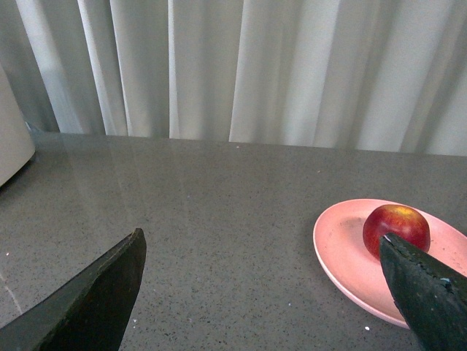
> Which side edge of the image is the apple close to, right or left?
right
> If the goal is to get the plate at pixel column 355, row 272 nearer the photo's vertical midline, should I tap its right or left side?
right
> If this photo were cut into a left photo and a right photo, which one, right or left, would the apple mostly fit into?
right
